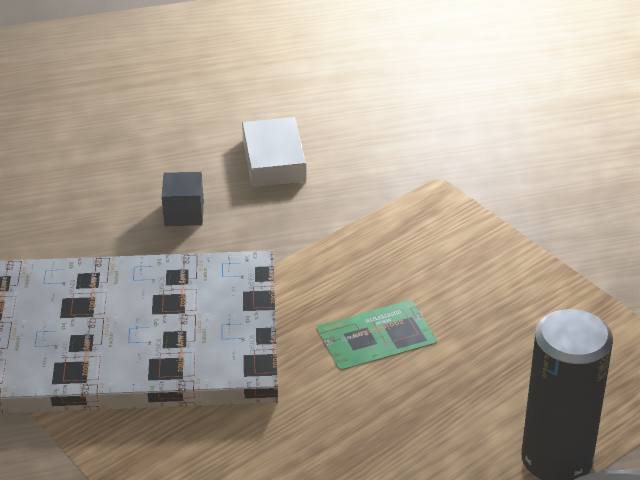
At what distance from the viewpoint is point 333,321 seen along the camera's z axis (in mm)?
1226

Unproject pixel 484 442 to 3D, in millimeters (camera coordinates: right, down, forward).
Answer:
(124, 153, 1125)

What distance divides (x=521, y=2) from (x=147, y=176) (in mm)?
480

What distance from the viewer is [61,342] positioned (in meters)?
1.187

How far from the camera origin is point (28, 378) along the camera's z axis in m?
1.157

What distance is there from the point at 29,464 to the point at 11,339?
120 millimetres

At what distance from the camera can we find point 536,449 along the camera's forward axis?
42.35 inches

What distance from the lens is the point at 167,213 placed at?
4.309ft

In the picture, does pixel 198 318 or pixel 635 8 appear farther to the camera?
pixel 635 8

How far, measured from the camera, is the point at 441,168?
1382 mm

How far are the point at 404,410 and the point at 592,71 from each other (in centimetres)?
50.7

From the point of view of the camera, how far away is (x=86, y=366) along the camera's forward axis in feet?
3.826

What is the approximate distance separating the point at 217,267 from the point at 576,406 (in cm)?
35.6

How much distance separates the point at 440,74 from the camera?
149.9cm

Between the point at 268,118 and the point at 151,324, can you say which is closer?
the point at 151,324

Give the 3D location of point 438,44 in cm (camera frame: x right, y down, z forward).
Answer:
(12.3, -20.2, 154.1)

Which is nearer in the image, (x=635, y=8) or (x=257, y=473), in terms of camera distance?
(x=257, y=473)
